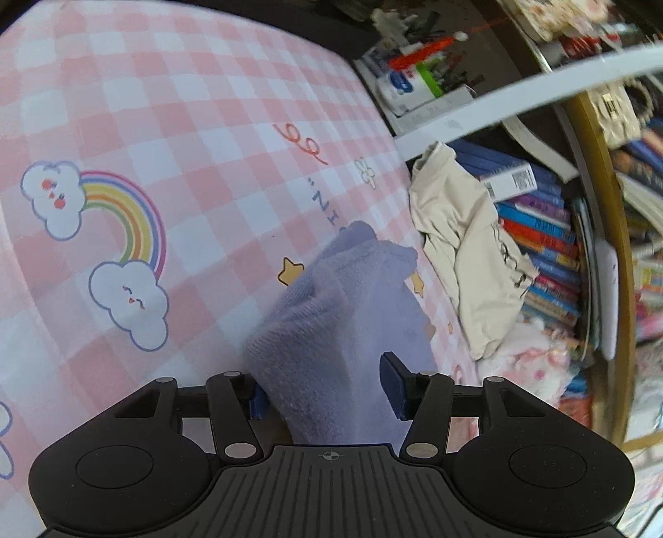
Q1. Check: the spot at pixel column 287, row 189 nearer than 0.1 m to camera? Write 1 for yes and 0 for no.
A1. 0

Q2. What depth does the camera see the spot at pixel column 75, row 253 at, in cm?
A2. about 9.4 cm

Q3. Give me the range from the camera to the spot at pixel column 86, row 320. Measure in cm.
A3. about 9.3 cm

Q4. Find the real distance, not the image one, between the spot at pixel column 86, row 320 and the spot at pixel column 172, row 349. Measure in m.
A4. about 0.041 m

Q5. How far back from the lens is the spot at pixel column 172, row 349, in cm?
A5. about 12.1 cm

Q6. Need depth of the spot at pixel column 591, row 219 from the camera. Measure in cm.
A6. about 41.7 cm

